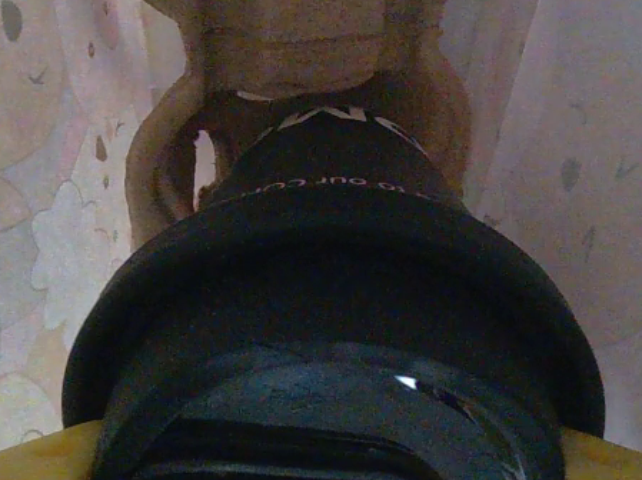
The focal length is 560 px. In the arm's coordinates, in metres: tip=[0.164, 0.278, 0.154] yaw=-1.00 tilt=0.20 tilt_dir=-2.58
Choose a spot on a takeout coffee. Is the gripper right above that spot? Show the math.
Takeout coffee: at (325, 339)
Spot straight below the gripper: (329, 453)
Offset right in the picture ≈ -0.001 m
Offset up in the picture ≈ 0.039 m
Picture right, in the arm's axes = (cos(yaw), sin(yaw)) = (cos(-1.00), sin(-1.00)) = (0.540, -0.841)
Picture up, in the arm's axes = (-sin(yaw), cos(yaw)) = (0.841, 0.540)
Move = offset right × picture right + offset up × picture up = -0.001 × (0.540, -0.841) + 0.039 × (0.841, 0.540) = (0.032, 0.022) m
New position = tip + move = (0.164, 0.278) + (0.032, 0.022) = (0.196, 0.300) m
Length of the move = √(0.032² + 0.022²) = 0.039 m
Lined up (within 0.02 m)? 0.039 ≥ 0.02, so no
